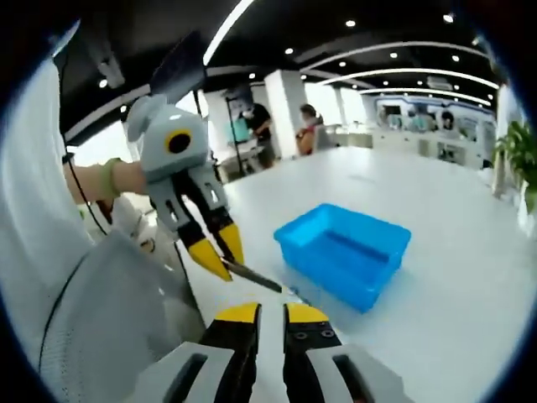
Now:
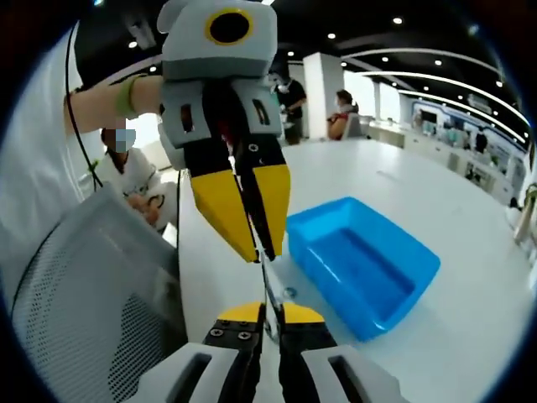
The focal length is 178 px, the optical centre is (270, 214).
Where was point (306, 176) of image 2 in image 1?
[285, 194]
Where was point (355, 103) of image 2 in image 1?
[319, 115]
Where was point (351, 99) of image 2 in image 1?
[315, 111]
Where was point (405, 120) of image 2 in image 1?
[371, 119]
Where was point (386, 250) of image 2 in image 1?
[365, 239]
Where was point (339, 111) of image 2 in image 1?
[305, 125]
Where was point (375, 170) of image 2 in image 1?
[347, 175]
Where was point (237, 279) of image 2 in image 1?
[245, 289]
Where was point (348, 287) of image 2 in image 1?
[336, 270]
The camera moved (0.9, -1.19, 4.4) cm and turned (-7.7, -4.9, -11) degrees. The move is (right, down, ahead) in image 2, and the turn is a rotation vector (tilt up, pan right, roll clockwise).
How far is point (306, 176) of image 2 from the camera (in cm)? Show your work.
In image 1: (285, 194)
Lens distortion: small
With the camera's turn undone = (285, 194) rotated by (7.7, 4.9, 11) degrees = (307, 174)
Shift in y = 174 - 176 = -2 px, too small to triangulate
Depth by eye: about 47.1 cm
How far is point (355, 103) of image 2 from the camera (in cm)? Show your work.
In image 1: (319, 115)
Lens distortion: too large to triangulate
Depth by eye: about 134.3 cm
